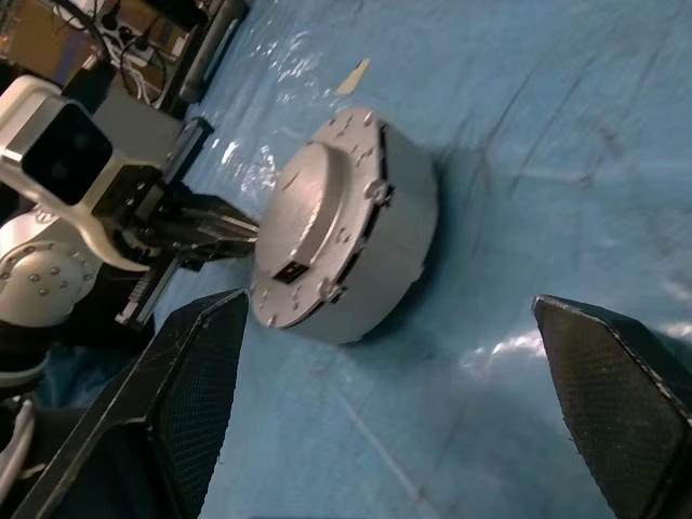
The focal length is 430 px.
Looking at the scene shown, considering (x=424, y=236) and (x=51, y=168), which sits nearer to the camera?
(x=424, y=236)

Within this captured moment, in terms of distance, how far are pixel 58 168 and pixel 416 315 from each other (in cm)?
17.9

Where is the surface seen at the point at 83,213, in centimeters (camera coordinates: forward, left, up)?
(21.5, 13.1, 2.5)

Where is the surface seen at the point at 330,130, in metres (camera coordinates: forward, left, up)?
(0.174, 0.004, 0.054)

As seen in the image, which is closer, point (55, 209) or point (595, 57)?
point (595, 57)

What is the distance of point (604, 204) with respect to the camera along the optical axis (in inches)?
4.63

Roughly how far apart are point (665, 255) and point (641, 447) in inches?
2.25

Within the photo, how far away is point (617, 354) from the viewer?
0.236 feet

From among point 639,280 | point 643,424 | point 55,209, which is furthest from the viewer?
point 55,209

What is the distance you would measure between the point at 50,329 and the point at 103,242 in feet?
0.391

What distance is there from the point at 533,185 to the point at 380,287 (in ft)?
0.198

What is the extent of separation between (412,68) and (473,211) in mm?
107

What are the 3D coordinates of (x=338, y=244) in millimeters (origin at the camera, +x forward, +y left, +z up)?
(135, 1, 5)

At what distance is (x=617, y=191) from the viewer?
11.6 cm

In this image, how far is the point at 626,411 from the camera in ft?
0.229

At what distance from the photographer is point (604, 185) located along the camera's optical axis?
119mm

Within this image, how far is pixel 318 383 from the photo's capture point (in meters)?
0.190

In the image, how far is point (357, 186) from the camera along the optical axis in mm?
140

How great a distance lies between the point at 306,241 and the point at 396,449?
0.249 feet

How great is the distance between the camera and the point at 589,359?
0.081 meters

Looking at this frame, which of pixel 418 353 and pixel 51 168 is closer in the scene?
pixel 418 353

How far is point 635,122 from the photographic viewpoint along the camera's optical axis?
119 millimetres

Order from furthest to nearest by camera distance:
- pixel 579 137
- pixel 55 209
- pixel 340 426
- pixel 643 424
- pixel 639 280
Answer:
pixel 55 209
pixel 340 426
pixel 579 137
pixel 639 280
pixel 643 424
